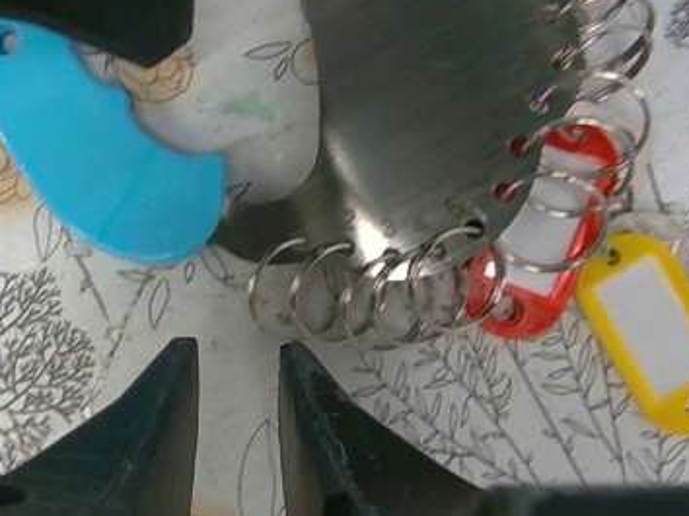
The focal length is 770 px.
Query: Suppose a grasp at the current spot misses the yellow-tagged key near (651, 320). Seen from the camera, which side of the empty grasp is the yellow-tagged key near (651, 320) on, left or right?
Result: right
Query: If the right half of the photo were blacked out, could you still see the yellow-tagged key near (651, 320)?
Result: no
